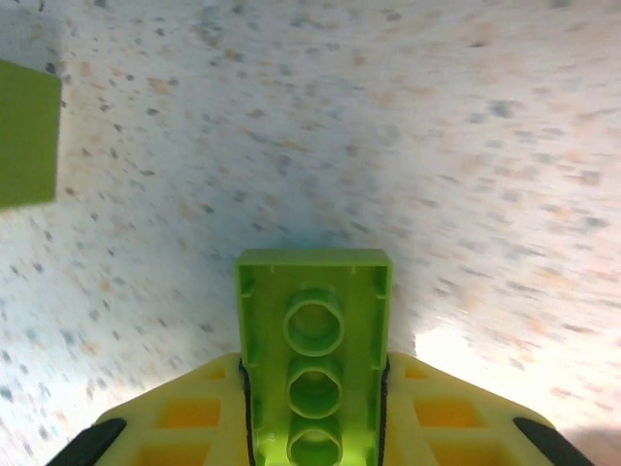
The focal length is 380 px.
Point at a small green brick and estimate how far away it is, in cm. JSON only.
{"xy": [29, 92], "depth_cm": 8.3}
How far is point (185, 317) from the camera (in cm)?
10.3
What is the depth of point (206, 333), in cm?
10.4
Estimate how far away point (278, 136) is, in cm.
9.4
